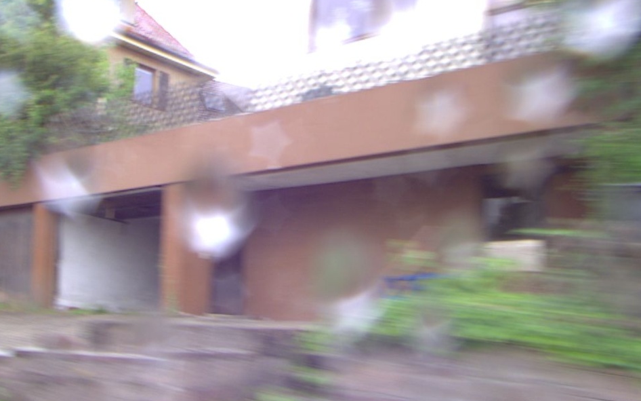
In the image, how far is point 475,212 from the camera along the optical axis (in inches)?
413

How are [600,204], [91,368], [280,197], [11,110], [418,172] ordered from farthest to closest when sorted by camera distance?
1. [11,110]
2. [280,197]
3. [418,172]
4. [600,204]
5. [91,368]

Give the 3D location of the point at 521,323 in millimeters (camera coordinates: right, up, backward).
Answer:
(1068, -639, -3628)

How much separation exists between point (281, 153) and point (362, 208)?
194 centimetres

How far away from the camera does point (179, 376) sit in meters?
4.57

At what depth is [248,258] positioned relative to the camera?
12626mm

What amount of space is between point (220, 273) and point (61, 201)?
12.5ft

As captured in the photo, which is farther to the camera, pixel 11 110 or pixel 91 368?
pixel 11 110

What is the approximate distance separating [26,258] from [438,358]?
12.2 metres

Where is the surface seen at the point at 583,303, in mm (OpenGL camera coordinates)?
(1367, -525, -3597)

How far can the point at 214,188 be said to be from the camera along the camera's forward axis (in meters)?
12.0

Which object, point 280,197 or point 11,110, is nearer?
point 280,197

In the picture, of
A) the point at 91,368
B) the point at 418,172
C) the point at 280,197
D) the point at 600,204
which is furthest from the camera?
the point at 280,197

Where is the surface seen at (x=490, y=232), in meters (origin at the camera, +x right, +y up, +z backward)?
(2.56, -0.49, -10.46)

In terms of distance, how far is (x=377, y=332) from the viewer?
3909 millimetres

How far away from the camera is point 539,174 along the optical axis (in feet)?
33.3

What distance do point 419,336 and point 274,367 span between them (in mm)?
2069

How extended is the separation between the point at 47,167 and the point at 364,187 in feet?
21.5

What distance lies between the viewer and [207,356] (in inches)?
189

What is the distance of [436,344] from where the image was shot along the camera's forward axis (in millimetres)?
3810

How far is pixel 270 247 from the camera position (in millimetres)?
12431

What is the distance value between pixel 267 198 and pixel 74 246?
4.55 m

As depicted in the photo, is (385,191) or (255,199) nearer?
(385,191)
